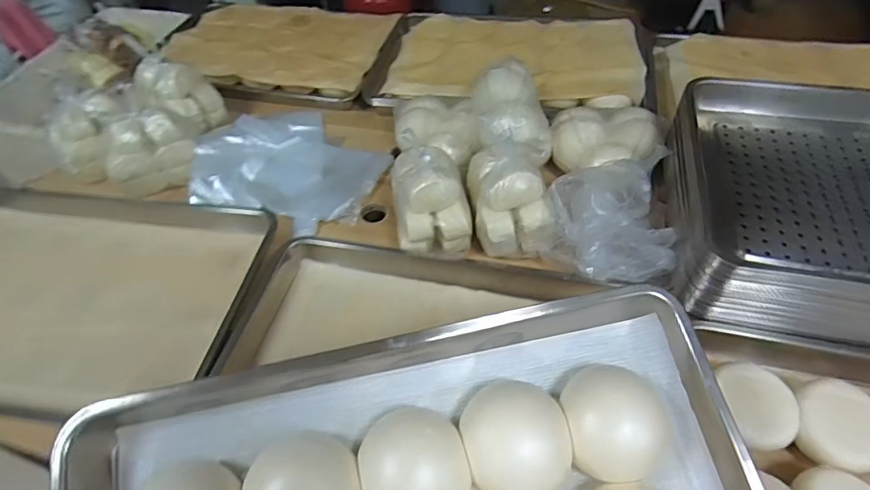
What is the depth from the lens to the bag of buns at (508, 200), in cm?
78.8
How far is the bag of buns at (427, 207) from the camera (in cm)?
79.6
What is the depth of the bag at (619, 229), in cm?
73.8
